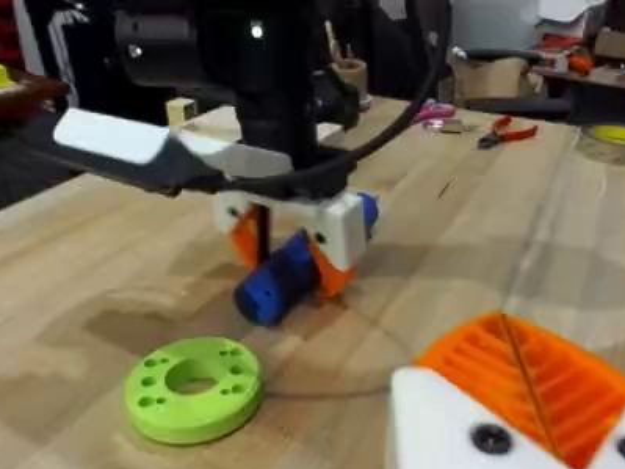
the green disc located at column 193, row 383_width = 8.3 centimeters
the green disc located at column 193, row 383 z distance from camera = 39.9 centimeters
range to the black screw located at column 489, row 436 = 11.2 centimeters
